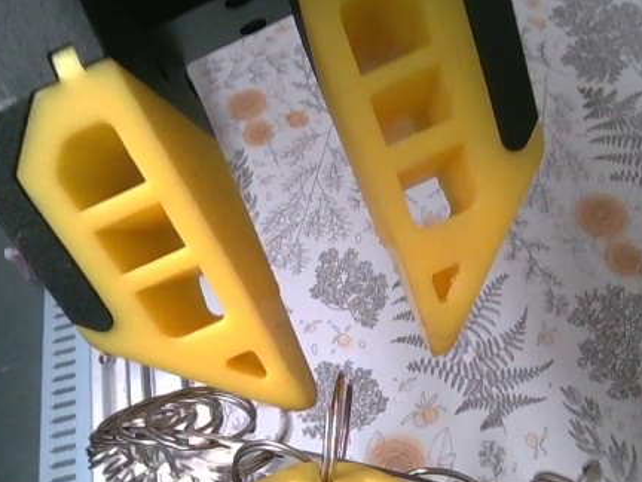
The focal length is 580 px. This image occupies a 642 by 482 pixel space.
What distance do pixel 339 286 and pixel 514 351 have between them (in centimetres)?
13.7

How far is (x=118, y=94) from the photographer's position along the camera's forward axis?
7.9 cm

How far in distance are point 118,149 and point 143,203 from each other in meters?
0.01

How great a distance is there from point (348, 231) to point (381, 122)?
38.4 centimetres

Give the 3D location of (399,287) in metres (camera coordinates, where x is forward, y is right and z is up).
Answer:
(0.444, 0.060, -0.036)

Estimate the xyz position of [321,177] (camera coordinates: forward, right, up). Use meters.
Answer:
(0.509, 0.001, 0.054)

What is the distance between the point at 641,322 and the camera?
15.97 inches

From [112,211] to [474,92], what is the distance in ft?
0.18

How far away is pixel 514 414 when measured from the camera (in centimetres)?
38.3

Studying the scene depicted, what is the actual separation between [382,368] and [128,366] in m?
0.19

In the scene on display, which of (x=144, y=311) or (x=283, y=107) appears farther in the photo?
(x=283, y=107)

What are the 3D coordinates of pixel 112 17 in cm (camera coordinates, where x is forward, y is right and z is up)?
(9.1, -3.2, 3.4)

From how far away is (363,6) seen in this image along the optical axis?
0.274ft

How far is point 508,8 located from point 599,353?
374mm

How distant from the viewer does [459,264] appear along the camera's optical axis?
9.2 cm

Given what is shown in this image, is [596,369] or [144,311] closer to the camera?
[144,311]

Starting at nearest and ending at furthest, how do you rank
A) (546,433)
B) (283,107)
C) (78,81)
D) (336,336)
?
(78,81)
(546,433)
(336,336)
(283,107)

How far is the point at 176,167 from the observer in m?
0.08

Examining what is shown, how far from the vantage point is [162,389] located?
0.42 m

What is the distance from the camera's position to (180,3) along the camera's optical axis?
0.368 ft

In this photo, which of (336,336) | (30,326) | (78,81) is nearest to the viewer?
(78,81)

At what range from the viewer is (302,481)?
0.269ft

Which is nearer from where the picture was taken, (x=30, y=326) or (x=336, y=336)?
(x=336, y=336)
